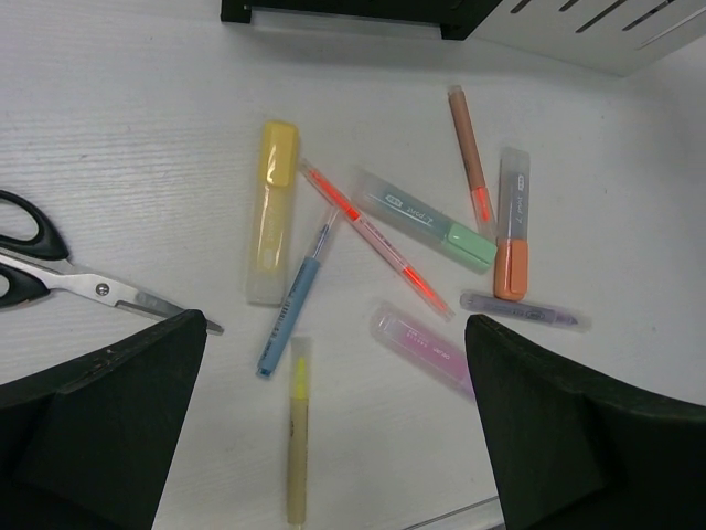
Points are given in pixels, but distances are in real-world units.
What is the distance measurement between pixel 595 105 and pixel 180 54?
344 millimetres

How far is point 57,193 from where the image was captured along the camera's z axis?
242 millimetres

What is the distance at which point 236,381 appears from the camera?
264 millimetres

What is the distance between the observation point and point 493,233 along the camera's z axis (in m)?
0.33

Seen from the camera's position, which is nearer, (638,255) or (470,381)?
(470,381)

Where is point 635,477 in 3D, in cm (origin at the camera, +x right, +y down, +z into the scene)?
(4.2, 3.0, 6.2)

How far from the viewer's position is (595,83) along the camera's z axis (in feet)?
1.25

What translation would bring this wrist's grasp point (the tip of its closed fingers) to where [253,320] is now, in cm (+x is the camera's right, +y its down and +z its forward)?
(-5.4, 1.4, 12.1)

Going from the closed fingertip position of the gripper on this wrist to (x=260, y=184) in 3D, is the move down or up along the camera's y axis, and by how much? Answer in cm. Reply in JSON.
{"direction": "up", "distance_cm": 7.1}

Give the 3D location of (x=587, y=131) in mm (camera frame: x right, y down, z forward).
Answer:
(209, -122, 374)

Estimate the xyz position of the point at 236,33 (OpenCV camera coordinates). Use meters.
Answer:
(-0.074, -0.158, 0.283)

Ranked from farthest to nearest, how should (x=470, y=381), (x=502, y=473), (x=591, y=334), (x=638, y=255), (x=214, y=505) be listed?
(x=638, y=255) > (x=591, y=334) > (x=470, y=381) > (x=214, y=505) > (x=502, y=473)

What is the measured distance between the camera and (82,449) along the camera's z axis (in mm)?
82

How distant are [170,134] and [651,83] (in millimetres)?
432

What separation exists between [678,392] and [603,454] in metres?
0.41

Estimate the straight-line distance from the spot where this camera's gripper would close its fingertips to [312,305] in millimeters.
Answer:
135

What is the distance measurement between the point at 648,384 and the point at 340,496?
285mm

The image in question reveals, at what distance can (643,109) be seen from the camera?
0.40 metres

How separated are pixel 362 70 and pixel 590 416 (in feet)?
0.96

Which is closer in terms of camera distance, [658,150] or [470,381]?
[470,381]

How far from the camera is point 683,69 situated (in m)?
0.42

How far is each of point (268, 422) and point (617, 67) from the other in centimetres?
41.4

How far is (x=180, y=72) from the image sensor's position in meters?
0.27

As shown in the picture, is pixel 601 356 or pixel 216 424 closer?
pixel 216 424

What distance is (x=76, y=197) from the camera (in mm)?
245

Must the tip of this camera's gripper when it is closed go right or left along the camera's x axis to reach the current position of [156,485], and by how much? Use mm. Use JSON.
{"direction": "left", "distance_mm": 46}

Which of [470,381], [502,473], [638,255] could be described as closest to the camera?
[502,473]
